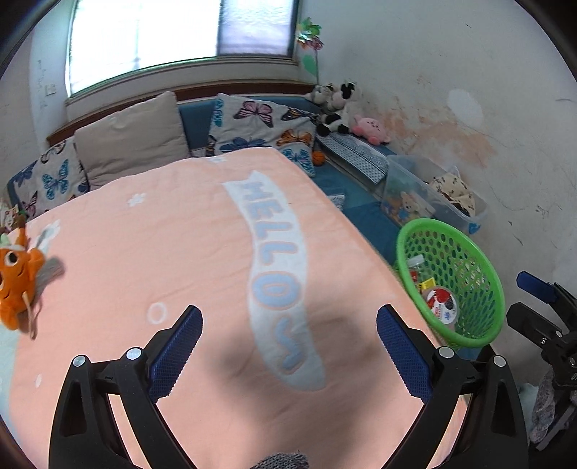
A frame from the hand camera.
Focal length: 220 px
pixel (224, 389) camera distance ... 167 mm
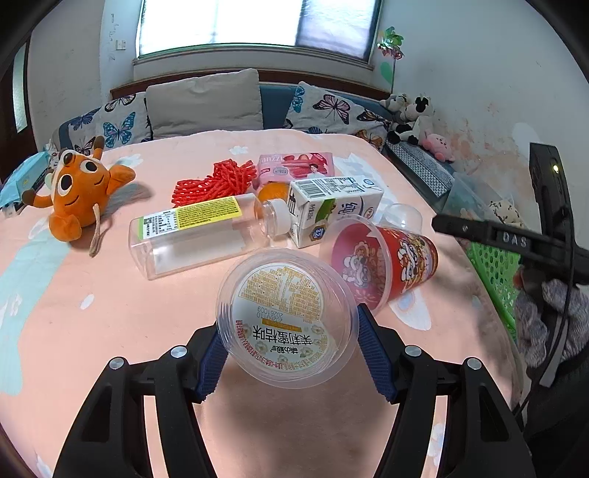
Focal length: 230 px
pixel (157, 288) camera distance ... 194 mm
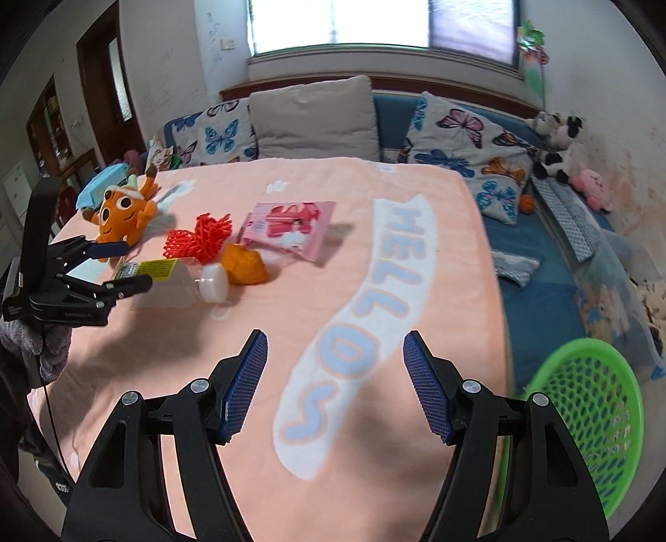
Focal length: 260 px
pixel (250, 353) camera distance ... 92 mm
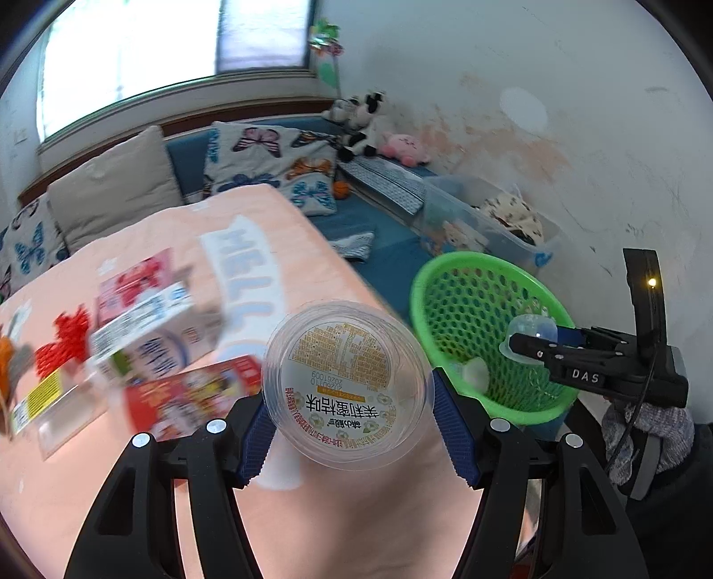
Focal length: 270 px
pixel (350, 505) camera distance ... 159 mm
